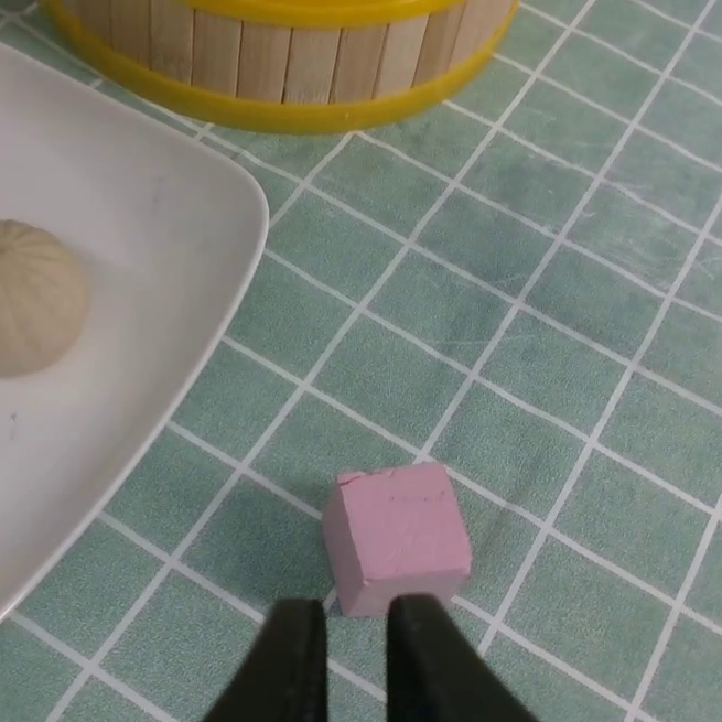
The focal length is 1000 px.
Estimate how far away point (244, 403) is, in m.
0.319
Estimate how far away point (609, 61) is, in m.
0.422
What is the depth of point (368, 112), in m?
0.379
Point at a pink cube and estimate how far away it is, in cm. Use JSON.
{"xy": [397, 534], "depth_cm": 27.0}
